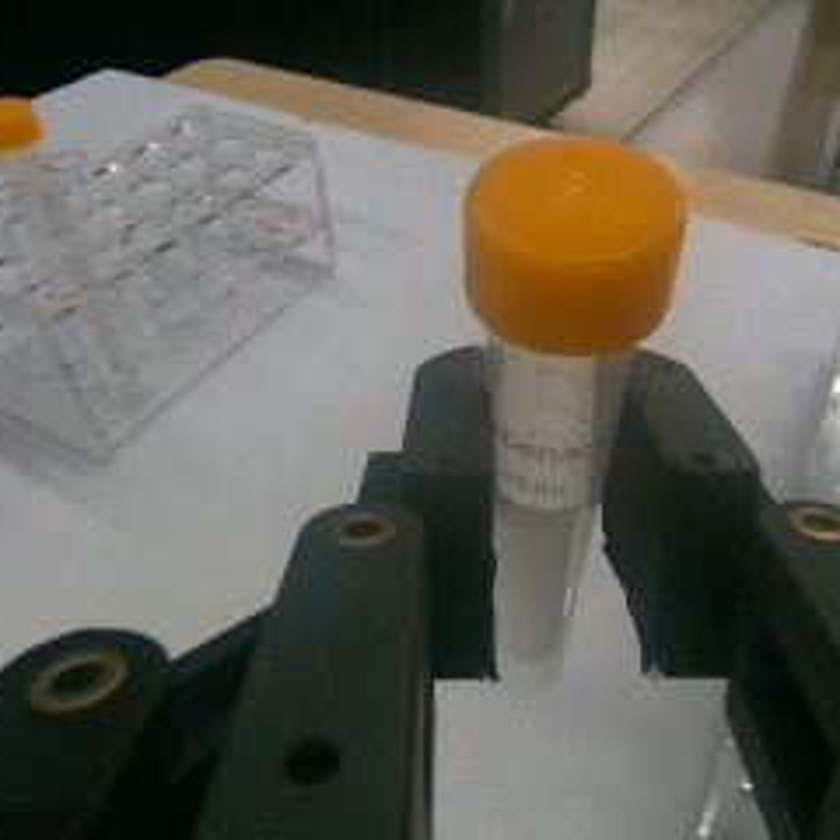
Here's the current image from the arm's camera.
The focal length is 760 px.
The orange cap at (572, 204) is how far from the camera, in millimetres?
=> 64mm.
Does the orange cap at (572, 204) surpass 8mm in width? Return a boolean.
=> True
